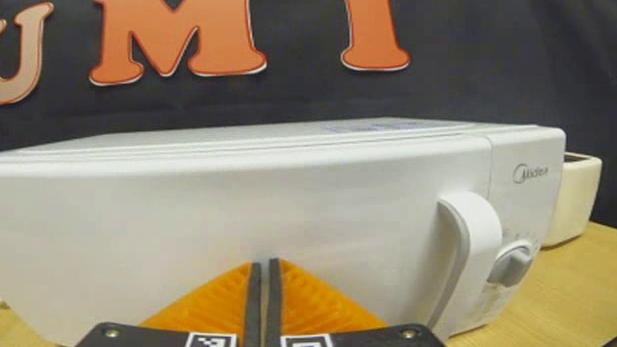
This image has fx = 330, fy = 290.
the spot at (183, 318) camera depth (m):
0.095
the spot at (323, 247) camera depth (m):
0.151
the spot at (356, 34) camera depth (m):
0.603
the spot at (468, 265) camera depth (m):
0.132
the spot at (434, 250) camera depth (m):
0.162
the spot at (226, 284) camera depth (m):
0.126
